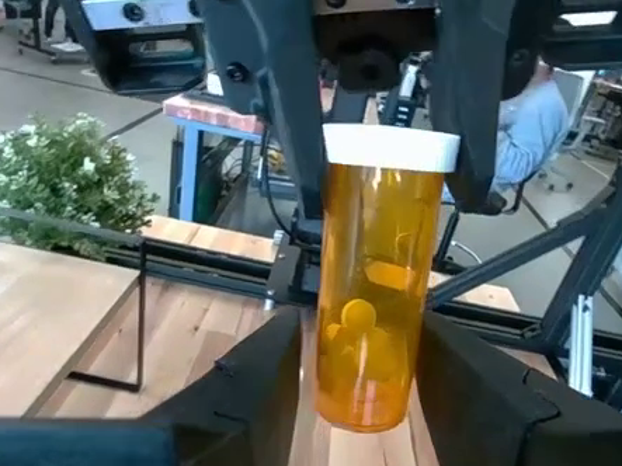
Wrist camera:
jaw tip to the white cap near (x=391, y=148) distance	0.043m
